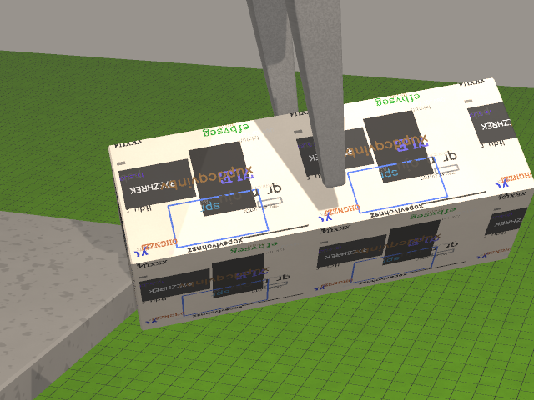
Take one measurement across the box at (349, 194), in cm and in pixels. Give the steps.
Actual size: about 20.6 cm
Endpoints: (124, 238), (526, 160)
Size in pixels = sqrt((526 - 124)^2 + (238 - 160)^2) = 409 px
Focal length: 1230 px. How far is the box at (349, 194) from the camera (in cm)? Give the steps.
Distance from the camera = focal length * actual size / size in pixels = 1230 * 20.6 / 409 = 62.0 cm
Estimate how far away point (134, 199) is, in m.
0.606
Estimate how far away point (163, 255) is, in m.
0.591
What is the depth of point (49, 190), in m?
3.782
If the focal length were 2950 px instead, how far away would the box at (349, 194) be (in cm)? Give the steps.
Distance from the camera = focal length * actual size / size in pixels = 2950 * 20.6 / 409 = 148.6 cm
